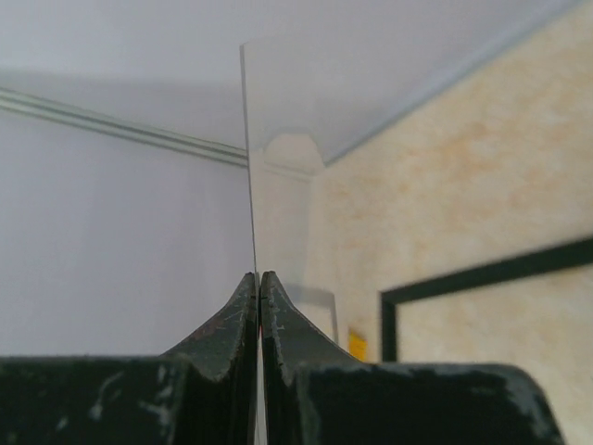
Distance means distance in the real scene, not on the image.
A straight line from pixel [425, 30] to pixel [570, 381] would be 39.5 centimetres long.
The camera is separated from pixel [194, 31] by 53.2 centimetres.
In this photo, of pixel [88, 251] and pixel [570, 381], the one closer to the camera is pixel [570, 381].
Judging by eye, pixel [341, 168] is 79.8 centimetres from the camera.
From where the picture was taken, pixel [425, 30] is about 48.6 centimetres away.
